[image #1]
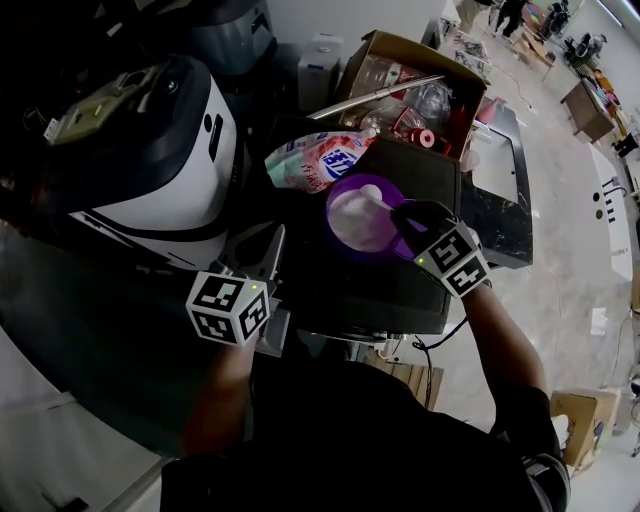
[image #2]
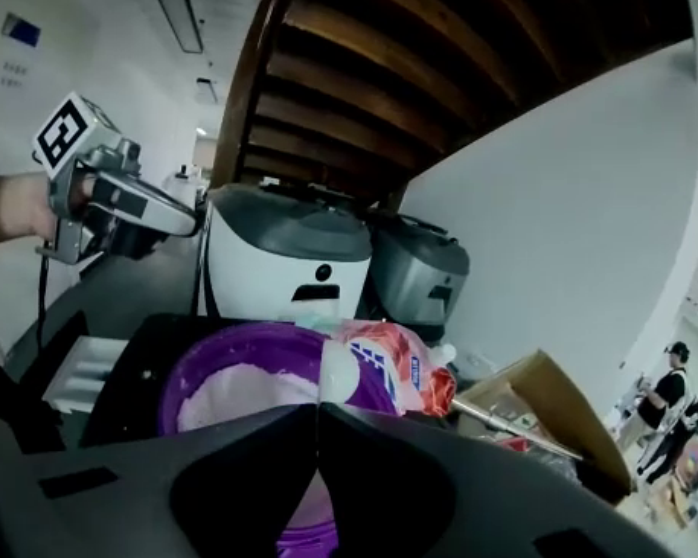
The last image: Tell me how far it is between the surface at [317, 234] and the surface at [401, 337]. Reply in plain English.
0.384 m
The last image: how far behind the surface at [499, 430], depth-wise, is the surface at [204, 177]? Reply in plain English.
by 3.351 m
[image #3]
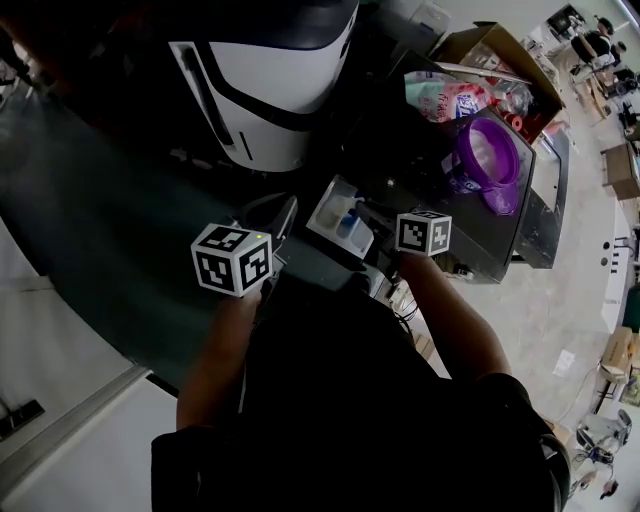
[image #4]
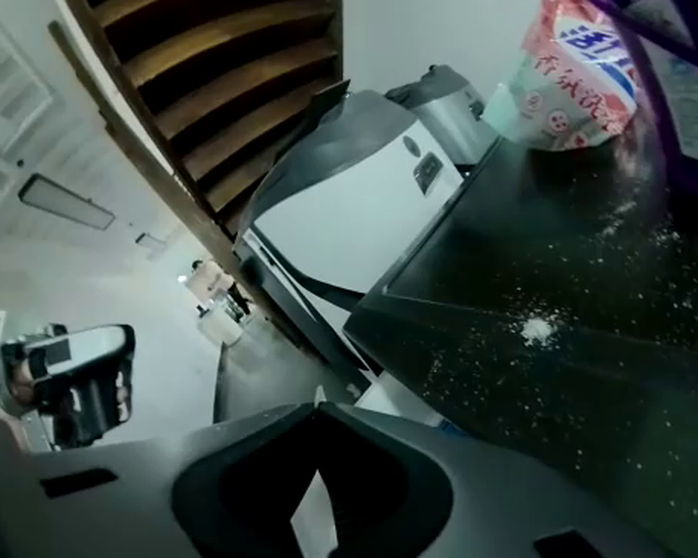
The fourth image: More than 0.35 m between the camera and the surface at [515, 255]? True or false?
False
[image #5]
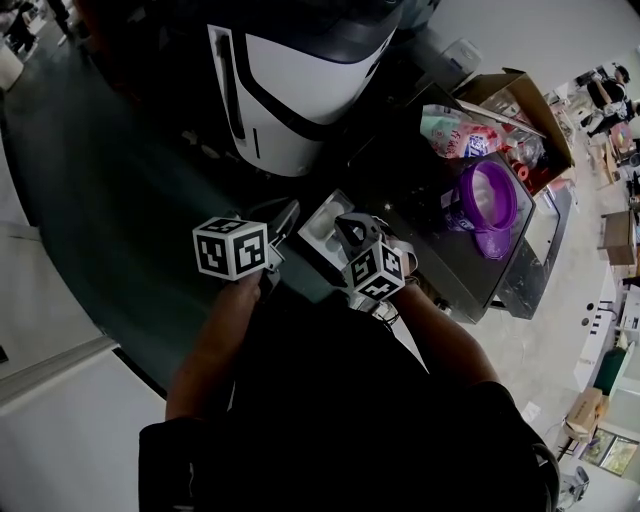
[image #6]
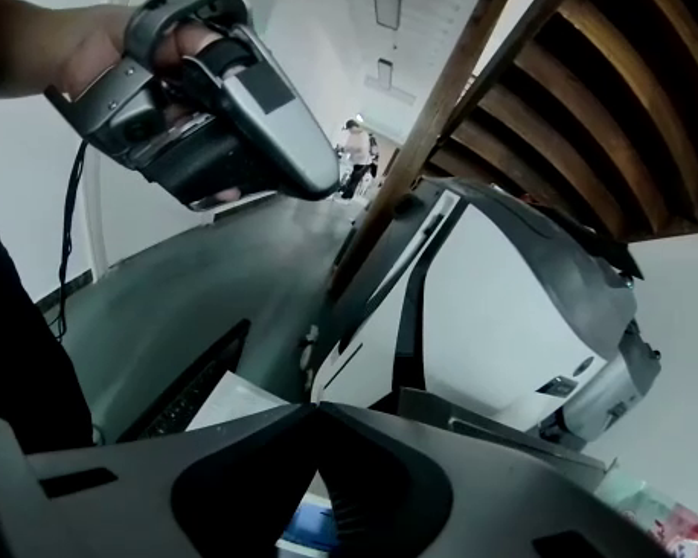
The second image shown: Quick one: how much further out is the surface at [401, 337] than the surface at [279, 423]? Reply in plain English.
Estimated 0.215 m.
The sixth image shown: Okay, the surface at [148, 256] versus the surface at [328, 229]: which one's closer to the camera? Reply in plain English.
The nearer one is the surface at [148, 256].
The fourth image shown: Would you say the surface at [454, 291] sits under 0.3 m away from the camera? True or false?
True
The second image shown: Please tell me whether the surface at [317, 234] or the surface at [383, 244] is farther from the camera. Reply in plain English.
The surface at [383, 244] is farther.
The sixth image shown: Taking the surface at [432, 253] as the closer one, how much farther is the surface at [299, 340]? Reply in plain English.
Roughly 0.806 m.
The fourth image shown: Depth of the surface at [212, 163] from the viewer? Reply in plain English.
The surface at [212, 163] sits about 1.037 m away.
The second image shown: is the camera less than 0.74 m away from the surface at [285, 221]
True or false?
True
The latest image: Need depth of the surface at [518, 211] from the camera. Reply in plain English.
It's 0.373 m away.
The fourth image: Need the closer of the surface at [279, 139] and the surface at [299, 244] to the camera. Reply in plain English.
The surface at [299, 244], I think.
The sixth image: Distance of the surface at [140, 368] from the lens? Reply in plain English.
That's 0.731 m.
